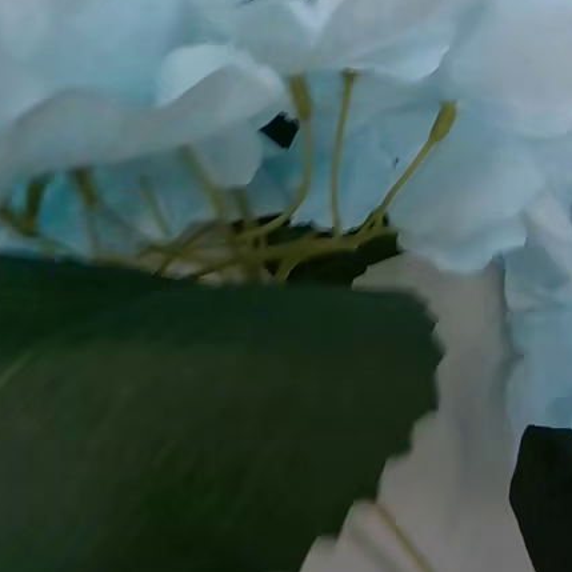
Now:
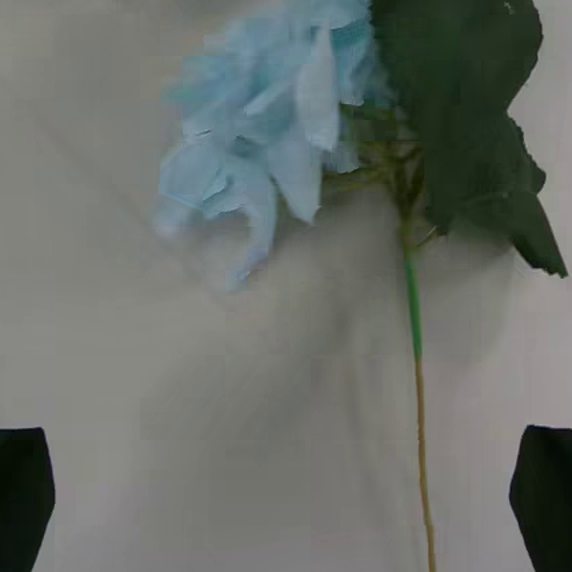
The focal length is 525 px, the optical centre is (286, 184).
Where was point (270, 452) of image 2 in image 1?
out of view
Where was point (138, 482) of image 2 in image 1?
out of view
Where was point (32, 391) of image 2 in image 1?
out of view
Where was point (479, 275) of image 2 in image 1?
out of view
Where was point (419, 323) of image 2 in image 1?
out of view
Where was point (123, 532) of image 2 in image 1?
out of view
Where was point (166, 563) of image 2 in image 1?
out of view
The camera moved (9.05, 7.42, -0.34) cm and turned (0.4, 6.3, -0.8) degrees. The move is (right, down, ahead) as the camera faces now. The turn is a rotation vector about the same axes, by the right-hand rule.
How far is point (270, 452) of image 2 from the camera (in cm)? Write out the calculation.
Same point in image 1: out of view, so can't triangulate
Estimated depth ≈ 19.7 cm
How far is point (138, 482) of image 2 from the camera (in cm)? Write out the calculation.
Same point in image 1: out of view, so can't triangulate
Estimated depth ≈ 17.7 cm
